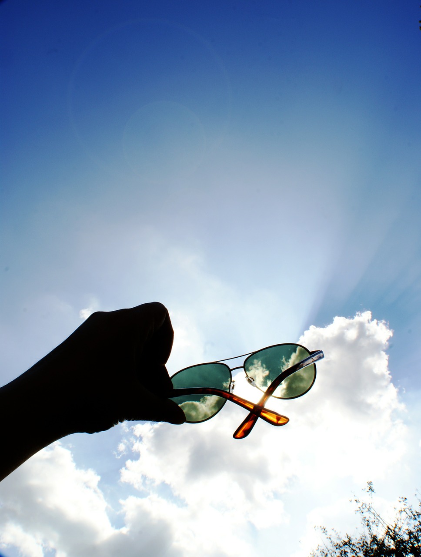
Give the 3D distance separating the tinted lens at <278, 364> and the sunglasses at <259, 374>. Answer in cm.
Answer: 2.2 centimetres
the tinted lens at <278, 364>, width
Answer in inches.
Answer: 2.5 inches
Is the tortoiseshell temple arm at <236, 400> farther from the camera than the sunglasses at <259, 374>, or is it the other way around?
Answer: the sunglasses
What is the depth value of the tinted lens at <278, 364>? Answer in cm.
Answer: 29.2 centimetres
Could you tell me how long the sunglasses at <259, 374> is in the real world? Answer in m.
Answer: 0.136 metres
